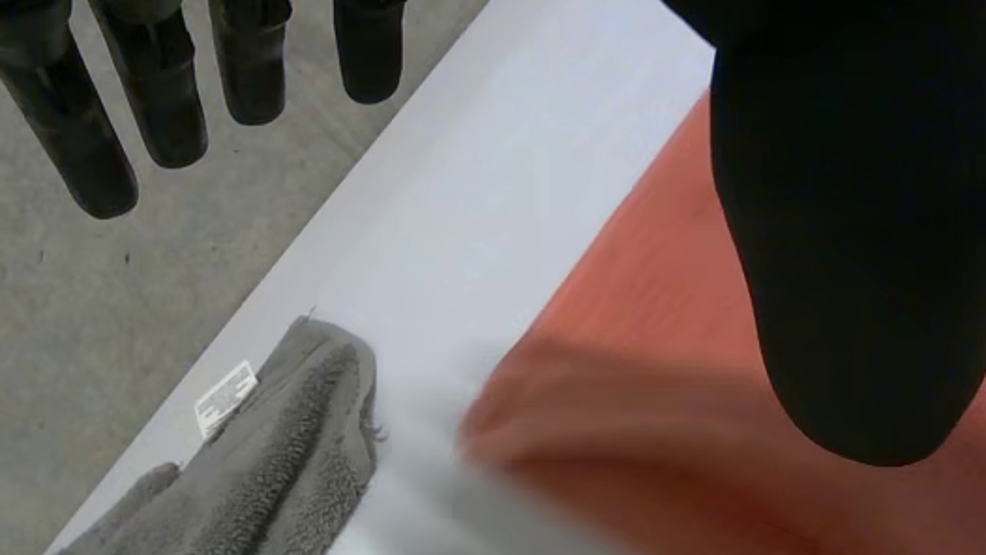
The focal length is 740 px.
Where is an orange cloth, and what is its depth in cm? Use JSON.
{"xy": [630, 407], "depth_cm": 21.0}
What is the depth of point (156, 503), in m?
0.346
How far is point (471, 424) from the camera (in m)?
0.267
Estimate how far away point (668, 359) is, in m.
0.211
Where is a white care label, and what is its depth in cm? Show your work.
Location: (227, 396)
Opposite edges: (199, 424), (250, 369)
Apparent span = √((250 - 199)² + (424 - 369)²) = 75 px
Physical span ≈ 4.4 cm
Depth = focal length · physical span / apparent span = 740 · 4.4 / 75 = 43.4 cm
